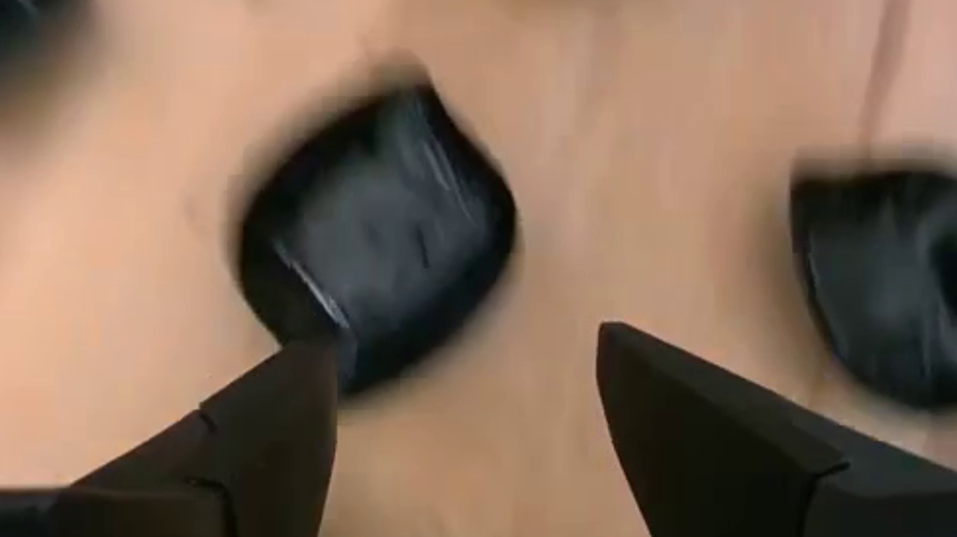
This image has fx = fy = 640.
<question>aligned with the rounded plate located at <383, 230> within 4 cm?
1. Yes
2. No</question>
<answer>1</answer>
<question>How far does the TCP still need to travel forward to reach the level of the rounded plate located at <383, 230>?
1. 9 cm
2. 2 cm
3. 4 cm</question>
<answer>1</answer>
